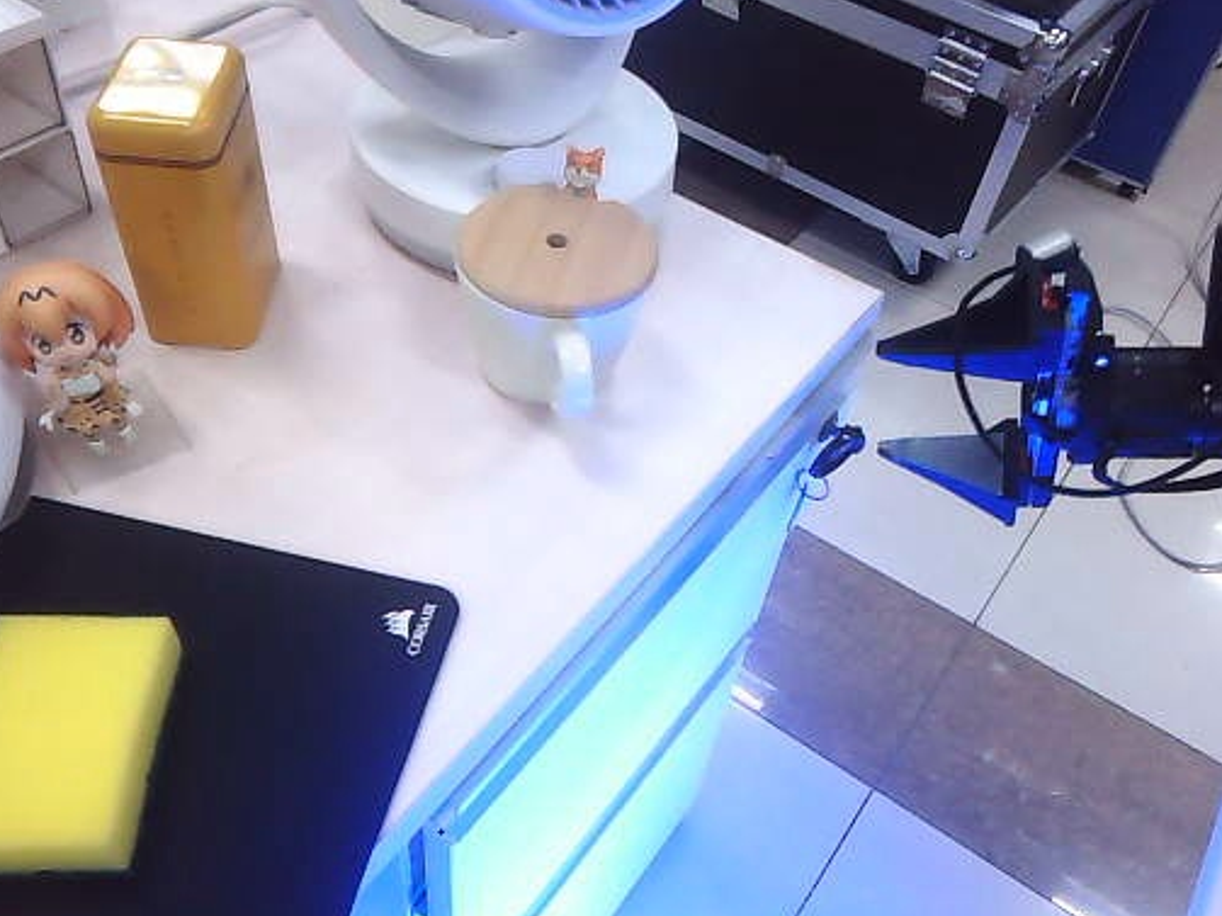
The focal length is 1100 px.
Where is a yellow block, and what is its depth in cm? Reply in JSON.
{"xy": [52, 742], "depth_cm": 41.5}
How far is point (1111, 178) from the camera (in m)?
2.166
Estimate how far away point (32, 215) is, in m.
0.652
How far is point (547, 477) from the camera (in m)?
0.571
